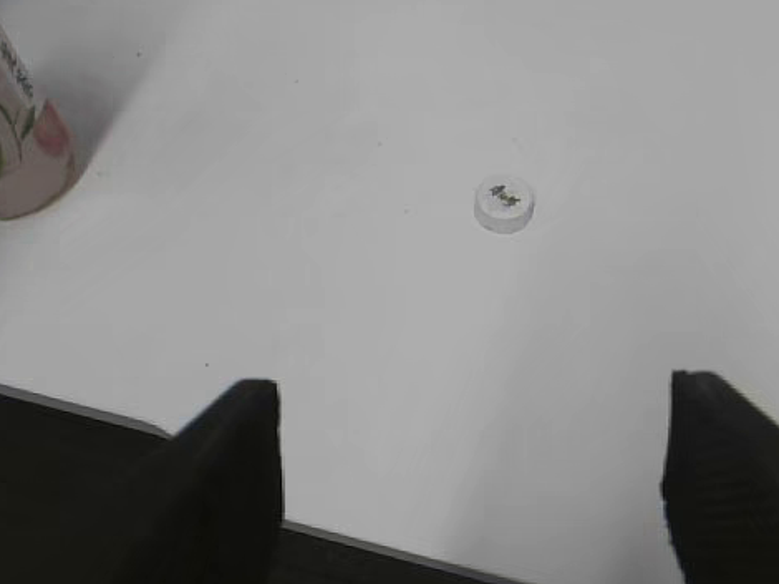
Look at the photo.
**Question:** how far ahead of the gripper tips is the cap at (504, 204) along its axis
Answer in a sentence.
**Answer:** To be level with the cap at (504, 204), the gripper must still advance 30 centimeters.

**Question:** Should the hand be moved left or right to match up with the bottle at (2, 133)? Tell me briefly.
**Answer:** Measured against the claw, the bottle at (2, 133) lies left.

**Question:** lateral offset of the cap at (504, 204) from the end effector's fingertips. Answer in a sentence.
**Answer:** The arm's lateral step to align the jaws with the cap at (504, 204) is 2 centimeters right.

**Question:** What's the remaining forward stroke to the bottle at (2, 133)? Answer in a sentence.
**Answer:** Only counting the approach direction, the bottle at (2, 133) is forward of the fingertip plane by 27 centimeters.

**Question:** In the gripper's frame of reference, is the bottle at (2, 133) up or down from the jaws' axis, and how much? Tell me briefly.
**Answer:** Move 3 centimeters down.

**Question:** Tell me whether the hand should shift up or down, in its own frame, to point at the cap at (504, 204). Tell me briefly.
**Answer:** Move the gripper down.

